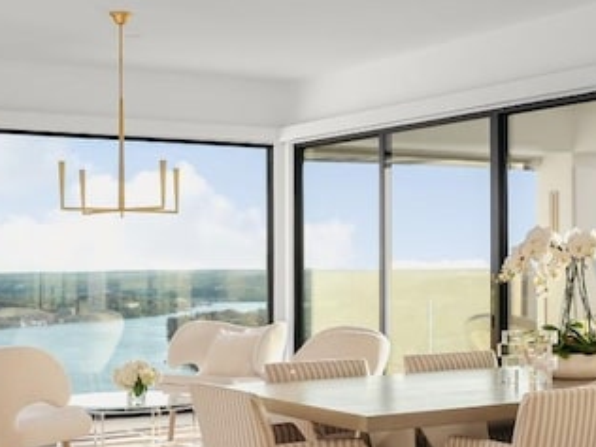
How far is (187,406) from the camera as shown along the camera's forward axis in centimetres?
924

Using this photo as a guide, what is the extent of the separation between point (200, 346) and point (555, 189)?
2.86 meters

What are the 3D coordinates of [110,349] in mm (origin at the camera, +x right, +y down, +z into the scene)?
(-1497, 1014, 9743)

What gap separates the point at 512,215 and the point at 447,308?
3.33 feet

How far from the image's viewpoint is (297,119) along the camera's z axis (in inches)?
405

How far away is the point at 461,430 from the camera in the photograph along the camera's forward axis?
4.62 meters

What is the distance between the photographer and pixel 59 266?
9648mm

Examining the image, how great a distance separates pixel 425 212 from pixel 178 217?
7.63 ft

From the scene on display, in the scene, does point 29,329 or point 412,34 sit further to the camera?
point 29,329

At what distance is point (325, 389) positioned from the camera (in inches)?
182

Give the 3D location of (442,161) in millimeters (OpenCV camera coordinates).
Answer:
(1040, -450, 8629)

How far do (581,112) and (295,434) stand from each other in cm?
331

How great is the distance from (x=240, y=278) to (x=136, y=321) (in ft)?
3.27

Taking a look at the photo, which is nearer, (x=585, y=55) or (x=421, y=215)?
(x=585, y=55)

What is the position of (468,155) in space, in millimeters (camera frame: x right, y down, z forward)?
(1187, -473, 8312)

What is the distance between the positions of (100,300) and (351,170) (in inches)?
89.3

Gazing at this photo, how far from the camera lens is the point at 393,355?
9160mm

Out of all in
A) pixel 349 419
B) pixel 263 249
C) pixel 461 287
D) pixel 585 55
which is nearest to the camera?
pixel 349 419

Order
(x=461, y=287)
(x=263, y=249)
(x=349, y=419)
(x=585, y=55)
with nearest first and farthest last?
(x=349, y=419), (x=585, y=55), (x=461, y=287), (x=263, y=249)

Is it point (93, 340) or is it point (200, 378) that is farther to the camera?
point (93, 340)

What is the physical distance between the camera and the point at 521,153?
7.80m

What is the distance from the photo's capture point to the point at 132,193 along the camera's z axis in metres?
9.90

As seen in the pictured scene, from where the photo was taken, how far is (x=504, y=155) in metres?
7.93
